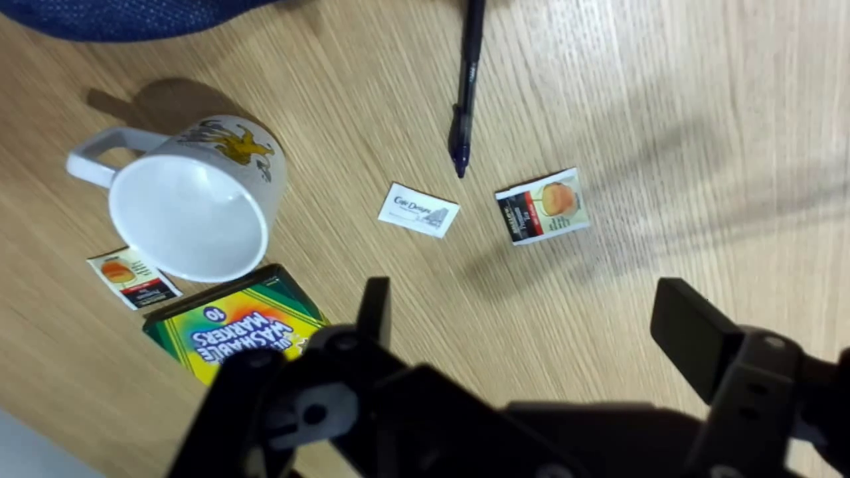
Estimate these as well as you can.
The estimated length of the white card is 2.3 inches.
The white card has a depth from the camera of 15.7 inches.
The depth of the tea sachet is 15.4 inches.
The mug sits 14.0 inches from the camera.
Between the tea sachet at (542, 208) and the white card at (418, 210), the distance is 4.0 inches.
